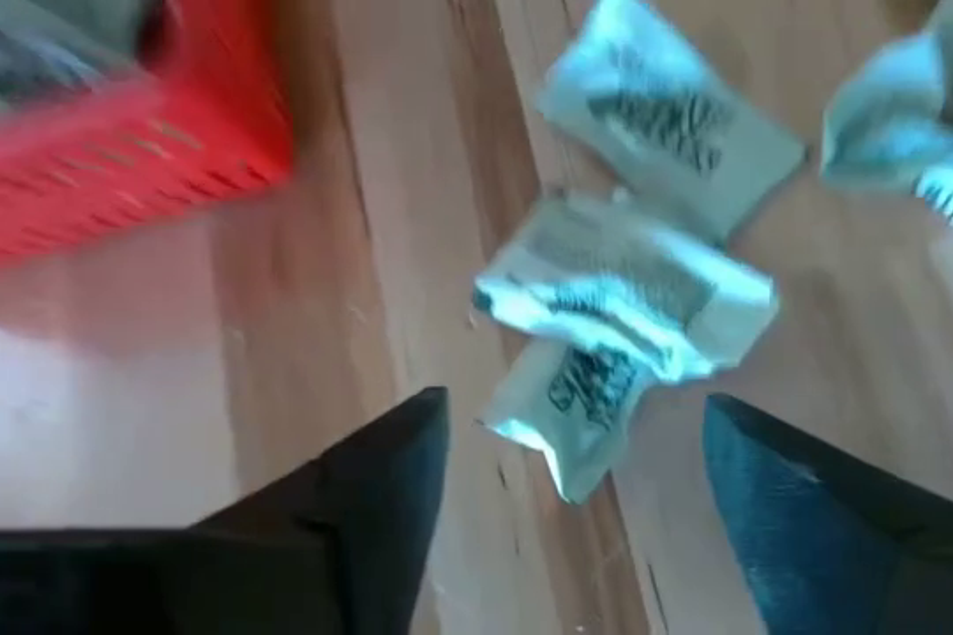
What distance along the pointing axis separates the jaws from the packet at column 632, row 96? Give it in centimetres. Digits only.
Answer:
5.1
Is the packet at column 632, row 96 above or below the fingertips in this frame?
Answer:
above
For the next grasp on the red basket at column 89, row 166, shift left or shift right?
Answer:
left
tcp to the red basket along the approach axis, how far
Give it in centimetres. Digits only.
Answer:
2.2
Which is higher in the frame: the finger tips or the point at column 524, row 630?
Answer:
the finger tips
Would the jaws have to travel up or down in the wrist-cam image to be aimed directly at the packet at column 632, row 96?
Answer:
up
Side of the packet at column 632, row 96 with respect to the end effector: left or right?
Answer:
right
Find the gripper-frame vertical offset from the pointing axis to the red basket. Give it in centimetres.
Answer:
up 4.6
